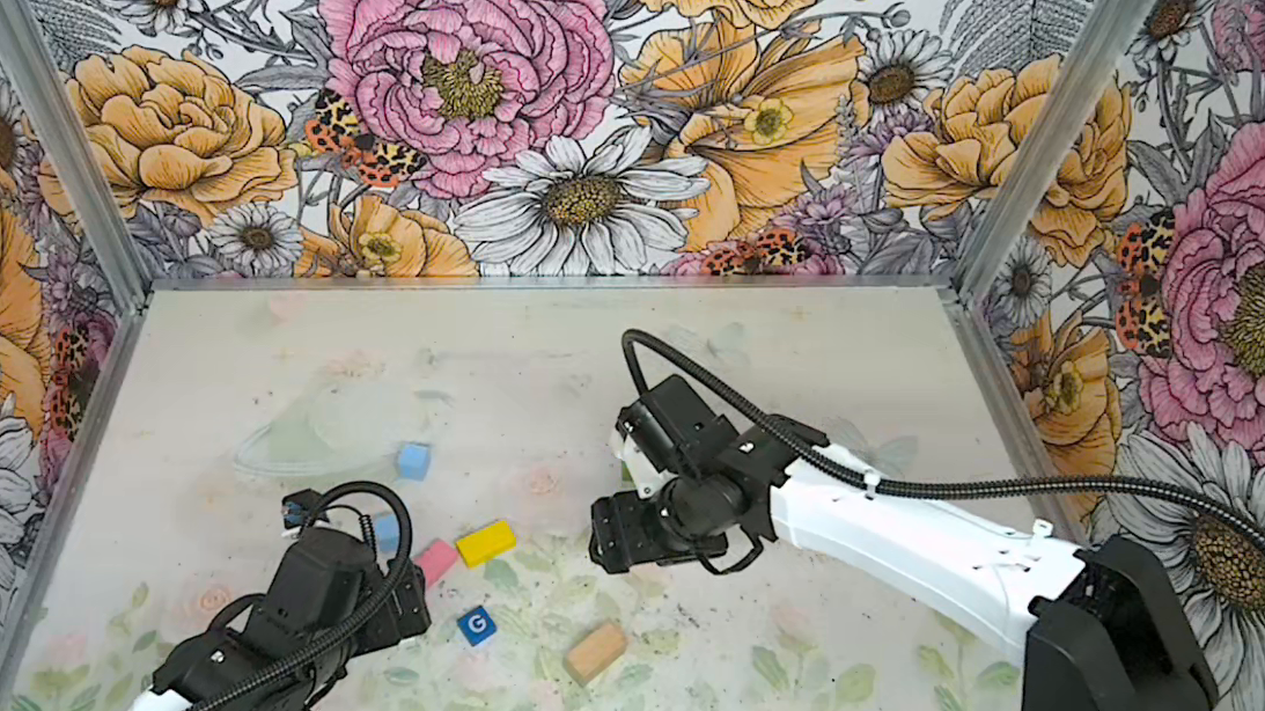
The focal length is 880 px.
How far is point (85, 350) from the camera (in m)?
1.151
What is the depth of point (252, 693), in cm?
57.2
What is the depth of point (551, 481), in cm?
103.1
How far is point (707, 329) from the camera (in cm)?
119.1
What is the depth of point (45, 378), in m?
1.054
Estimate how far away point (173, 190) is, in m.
1.153
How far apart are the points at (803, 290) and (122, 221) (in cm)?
95.6
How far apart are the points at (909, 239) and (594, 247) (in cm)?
44.2
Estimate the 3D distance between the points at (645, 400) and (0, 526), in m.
0.734
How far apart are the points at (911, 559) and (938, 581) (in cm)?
1.9
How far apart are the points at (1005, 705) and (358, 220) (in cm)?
93.9
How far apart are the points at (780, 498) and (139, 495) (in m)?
0.760
